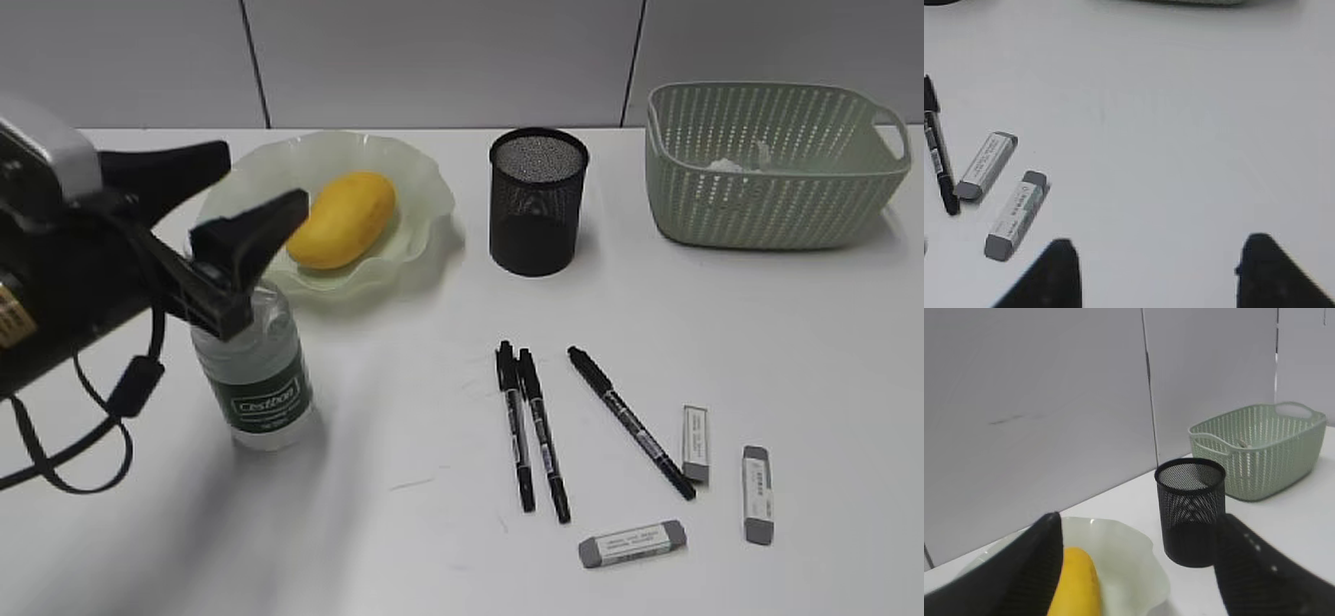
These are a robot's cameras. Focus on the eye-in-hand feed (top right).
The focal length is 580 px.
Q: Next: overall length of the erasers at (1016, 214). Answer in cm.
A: 6.3 centimetres
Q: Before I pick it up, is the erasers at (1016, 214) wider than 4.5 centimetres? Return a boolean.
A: false
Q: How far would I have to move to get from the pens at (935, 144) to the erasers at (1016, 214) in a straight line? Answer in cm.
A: 8.4 centimetres
